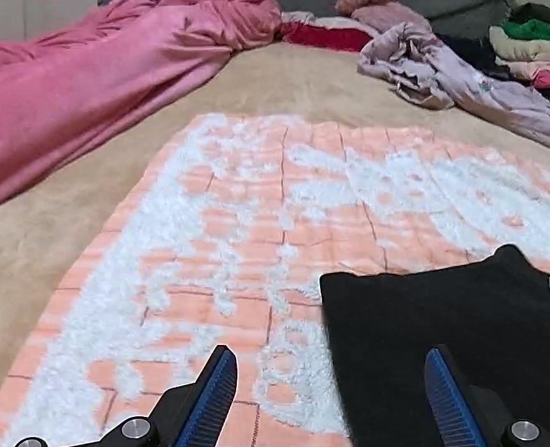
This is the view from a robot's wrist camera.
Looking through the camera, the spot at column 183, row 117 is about 23.4 inches away.
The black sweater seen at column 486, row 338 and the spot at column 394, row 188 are 8.8 inches apart.
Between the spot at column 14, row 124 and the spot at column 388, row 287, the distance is 17.8 inches.
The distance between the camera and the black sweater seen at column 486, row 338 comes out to 7.8 inches.
